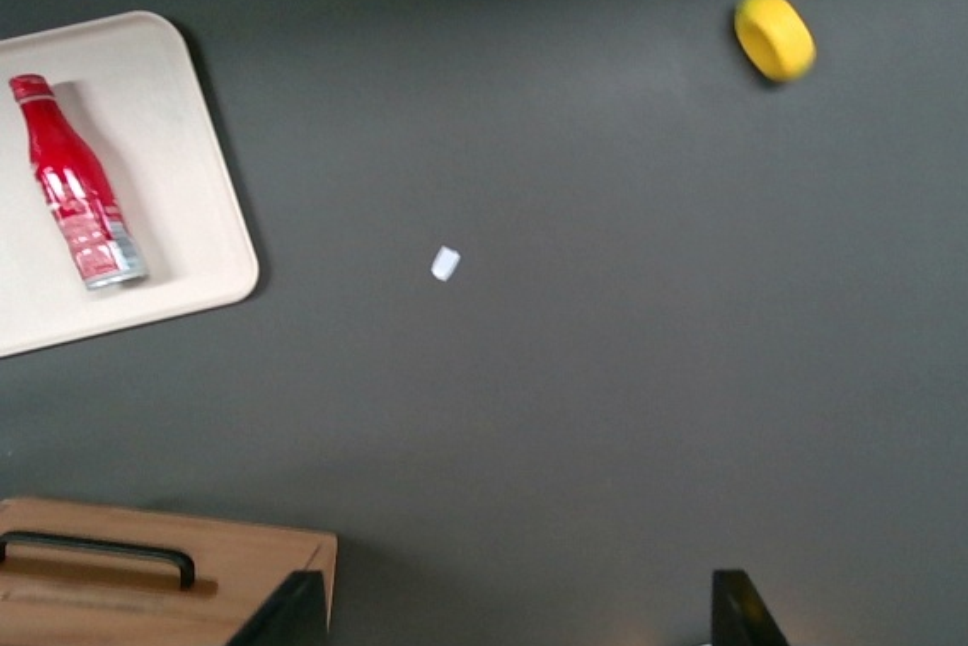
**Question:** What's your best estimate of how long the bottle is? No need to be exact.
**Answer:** around 195 millimeters

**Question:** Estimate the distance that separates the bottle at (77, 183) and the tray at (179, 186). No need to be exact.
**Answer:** around 81 millimeters

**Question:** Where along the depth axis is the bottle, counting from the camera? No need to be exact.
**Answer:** around 589 millimeters

